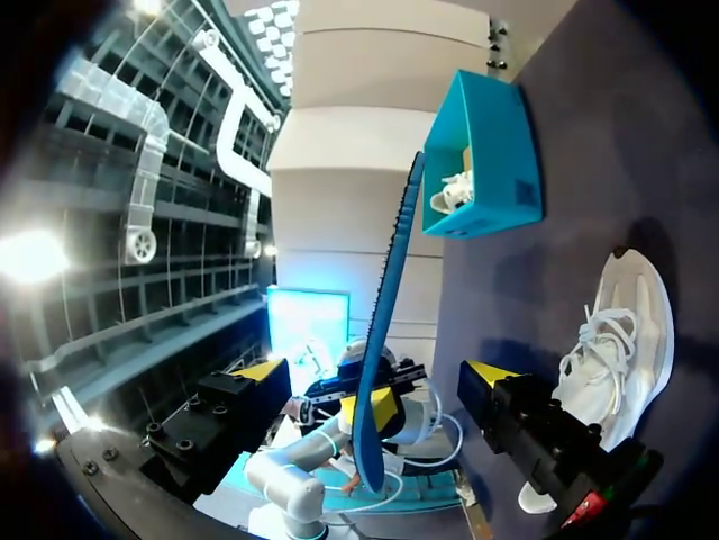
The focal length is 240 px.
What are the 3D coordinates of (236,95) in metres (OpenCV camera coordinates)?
(-3.277, -4.294, 3.618)

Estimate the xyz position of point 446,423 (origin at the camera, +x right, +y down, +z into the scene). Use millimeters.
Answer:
(244, 500, 669)

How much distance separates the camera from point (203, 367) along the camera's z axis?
4.38m

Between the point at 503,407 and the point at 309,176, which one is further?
the point at 309,176

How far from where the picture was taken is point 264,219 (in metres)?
6.73

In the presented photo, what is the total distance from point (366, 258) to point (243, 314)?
5447 millimetres

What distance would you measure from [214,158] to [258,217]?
267.2 centimetres

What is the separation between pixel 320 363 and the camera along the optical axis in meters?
1.82

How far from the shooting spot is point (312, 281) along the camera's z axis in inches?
79.61

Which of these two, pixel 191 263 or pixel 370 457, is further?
pixel 191 263

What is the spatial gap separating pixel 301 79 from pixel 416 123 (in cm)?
105.8

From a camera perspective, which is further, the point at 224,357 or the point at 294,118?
the point at 224,357

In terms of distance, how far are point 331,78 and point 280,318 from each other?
6.600 ft

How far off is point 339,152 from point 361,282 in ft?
3.55

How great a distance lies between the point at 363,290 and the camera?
2.04 meters

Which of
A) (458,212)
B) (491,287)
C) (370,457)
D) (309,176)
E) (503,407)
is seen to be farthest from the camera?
(309,176)

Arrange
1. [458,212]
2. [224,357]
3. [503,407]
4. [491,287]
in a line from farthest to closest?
1. [224,357]
2. [491,287]
3. [458,212]
4. [503,407]

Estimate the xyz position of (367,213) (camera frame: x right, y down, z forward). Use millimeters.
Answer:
(-54, -486, 1768)

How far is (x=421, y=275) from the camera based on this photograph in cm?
199.6

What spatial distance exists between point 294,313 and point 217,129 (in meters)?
5.18

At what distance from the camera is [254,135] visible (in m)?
5.29

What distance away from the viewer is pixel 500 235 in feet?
1.56

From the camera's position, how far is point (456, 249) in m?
0.76
